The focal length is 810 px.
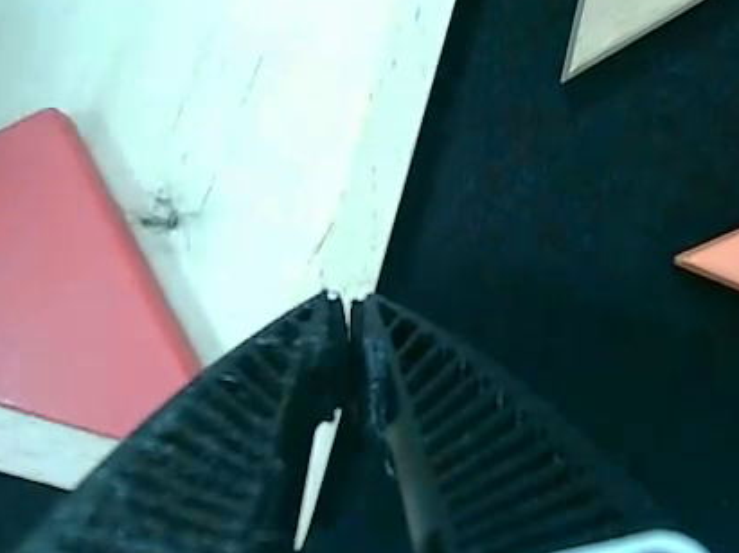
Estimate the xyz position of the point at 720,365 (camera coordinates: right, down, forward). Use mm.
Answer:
(66, 17, 153)

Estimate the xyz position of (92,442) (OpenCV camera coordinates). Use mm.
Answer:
(-49, 29, 151)

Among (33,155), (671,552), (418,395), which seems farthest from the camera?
(33,155)

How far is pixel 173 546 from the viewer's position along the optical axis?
8.6cm

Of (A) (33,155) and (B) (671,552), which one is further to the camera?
(A) (33,155)

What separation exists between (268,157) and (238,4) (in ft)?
0.10

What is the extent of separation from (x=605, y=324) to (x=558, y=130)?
0.124ft

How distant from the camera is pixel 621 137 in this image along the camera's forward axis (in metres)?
0.15

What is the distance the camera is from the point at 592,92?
152mm

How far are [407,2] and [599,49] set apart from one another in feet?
0.12

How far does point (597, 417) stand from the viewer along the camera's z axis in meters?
0.15

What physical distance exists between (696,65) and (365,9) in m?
0.07

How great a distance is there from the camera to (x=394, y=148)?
0.15m

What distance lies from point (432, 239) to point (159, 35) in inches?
2.52

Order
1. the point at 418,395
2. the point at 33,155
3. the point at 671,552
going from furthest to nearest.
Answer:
1. the point at 33,155
2. the point at 418,395
3. the point at 671,552

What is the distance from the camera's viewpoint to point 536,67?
0.499ft

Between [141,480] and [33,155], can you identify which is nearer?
[141,480]

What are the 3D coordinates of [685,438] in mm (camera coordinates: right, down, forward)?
(59, 30, 153)

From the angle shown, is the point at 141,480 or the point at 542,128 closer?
the point at 141,480

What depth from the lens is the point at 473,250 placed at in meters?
0.15

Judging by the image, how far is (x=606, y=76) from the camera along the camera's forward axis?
153 millimetres

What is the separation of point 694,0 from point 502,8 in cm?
3.6

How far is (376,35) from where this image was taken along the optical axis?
0.500 feet
